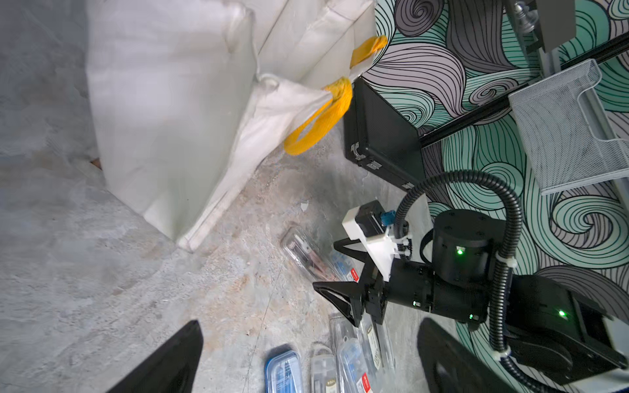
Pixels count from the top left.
With a tolerance of 0.05 m, is the gripper pointed at the yellow woven strap handle located at (330, 112)?
No
Give the along-axis distance from the fingertip plane to the yellow woven strap handle located at (330, 112). A rough figure will do.
0.12 m
